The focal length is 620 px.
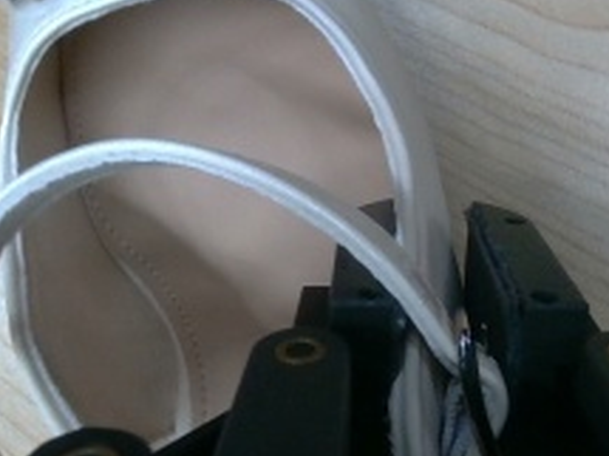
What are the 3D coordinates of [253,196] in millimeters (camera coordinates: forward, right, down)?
(134, -10, -7)

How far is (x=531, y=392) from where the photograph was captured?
7.5 cm

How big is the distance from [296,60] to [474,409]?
0.085m

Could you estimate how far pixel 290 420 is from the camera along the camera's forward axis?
0.208 feet

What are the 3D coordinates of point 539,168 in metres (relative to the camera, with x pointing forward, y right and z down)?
(0.132, 0.052, -0.013)

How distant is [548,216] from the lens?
13.1cm

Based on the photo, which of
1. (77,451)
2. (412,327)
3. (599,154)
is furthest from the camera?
(599,154)

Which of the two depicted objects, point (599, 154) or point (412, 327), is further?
point (599, 154)

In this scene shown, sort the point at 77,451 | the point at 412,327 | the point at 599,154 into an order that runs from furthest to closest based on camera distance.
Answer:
1. the point at 599,154
2. the point at 412,327
3. the point at 77,451

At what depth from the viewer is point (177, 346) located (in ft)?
0.452

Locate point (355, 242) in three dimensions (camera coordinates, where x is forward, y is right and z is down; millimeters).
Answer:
(86, 7, 2)

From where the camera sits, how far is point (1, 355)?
15.1cm

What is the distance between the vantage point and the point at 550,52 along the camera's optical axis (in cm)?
13.3

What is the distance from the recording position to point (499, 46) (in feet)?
0.444

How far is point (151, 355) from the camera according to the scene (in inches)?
5.45

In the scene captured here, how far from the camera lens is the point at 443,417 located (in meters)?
0.086

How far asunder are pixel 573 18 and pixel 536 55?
0.038 feet

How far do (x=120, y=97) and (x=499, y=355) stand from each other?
106 mm

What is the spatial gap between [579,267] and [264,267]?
0.068 metres

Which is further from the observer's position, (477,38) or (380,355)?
(477,38)

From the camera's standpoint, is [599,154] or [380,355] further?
[599,154]

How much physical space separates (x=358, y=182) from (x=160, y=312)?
0.173 feet
